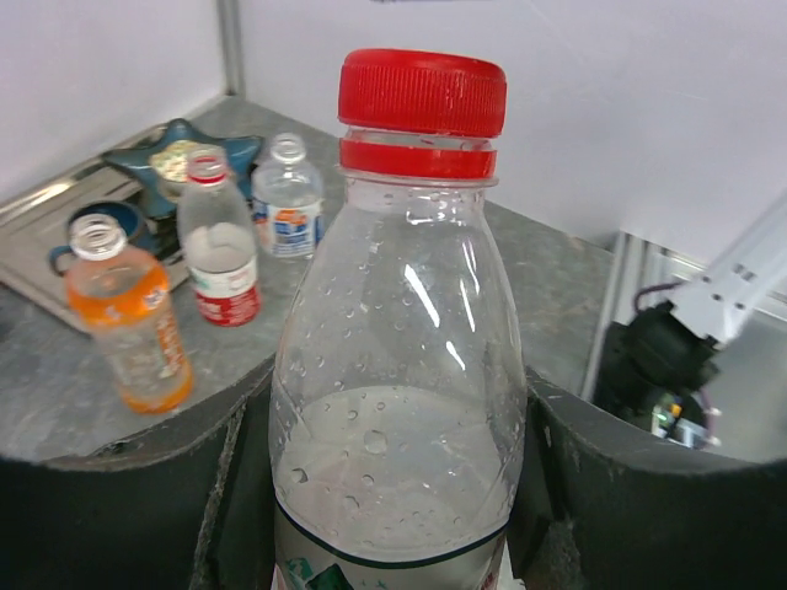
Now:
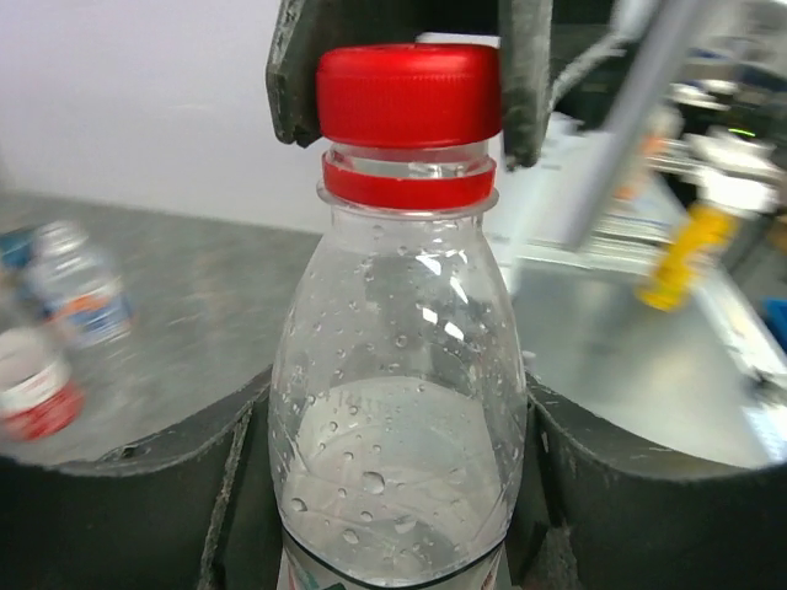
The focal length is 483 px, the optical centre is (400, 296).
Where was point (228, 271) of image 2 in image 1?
hidden
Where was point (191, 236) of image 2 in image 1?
hidden
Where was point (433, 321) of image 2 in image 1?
moved
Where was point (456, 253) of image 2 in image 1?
moved
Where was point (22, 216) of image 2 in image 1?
[253, 127]
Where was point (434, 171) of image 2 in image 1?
moved
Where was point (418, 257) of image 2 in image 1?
moved
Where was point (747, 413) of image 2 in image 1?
out of view
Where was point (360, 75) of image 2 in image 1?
moved
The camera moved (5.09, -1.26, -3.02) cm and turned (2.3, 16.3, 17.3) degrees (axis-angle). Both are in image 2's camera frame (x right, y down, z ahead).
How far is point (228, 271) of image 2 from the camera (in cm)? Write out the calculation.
In image 1: hidden, so can't triangulate
Depth by eye ≈ 70.9 cm
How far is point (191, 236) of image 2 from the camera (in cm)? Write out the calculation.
In image 1: hidden, so can't triangulate
Depth by eye ≈ 75.1 cm
